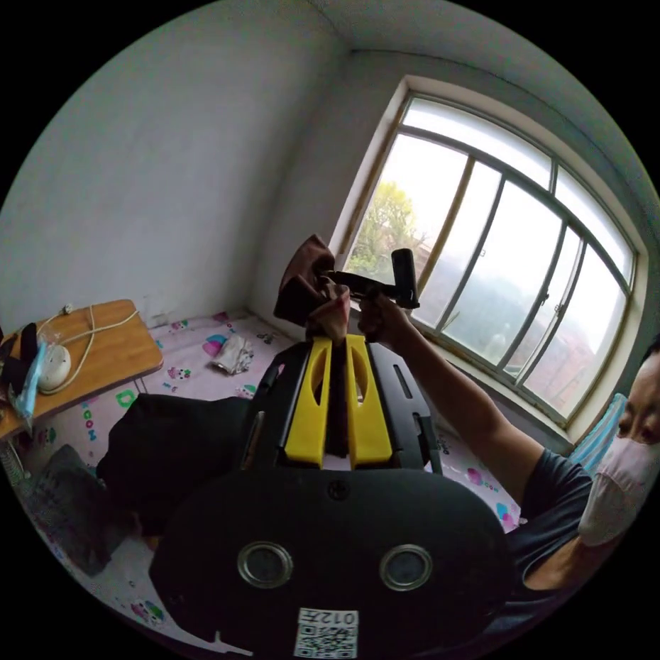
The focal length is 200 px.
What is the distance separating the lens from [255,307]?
2.05m

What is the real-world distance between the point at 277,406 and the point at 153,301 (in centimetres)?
164.8

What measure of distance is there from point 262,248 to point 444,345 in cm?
190.3

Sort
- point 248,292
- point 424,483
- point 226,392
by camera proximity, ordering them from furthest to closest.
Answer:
point 248,292, point 226,392, point 424,483

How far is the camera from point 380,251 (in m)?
1.64

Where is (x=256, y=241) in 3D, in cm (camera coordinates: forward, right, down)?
(173.3, -69.8, -84.6)

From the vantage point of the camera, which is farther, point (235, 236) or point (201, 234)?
point (235, 236)

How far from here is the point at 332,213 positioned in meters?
1.45

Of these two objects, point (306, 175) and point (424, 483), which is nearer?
point (424, 483)

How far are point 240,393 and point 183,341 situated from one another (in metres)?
0.66

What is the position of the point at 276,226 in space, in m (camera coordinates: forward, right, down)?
(1.693, -0.499, -0.965)

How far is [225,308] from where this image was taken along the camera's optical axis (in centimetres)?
184.0

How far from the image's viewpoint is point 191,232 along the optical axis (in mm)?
1131

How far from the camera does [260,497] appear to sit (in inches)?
1.64

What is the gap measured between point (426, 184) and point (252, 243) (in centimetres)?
163.6

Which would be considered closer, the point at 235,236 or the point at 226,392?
the point at 226,392

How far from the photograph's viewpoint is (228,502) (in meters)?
0.04

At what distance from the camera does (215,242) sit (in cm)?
135.8

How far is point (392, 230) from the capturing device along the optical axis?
154.4 centimetres

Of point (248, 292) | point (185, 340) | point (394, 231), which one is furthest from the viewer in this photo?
point (248, 292)

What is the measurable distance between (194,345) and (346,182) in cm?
171.6

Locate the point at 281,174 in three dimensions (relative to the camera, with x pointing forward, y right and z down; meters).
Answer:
(1.468, -0.438, -1.403)

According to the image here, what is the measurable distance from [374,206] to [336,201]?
0.37 meters
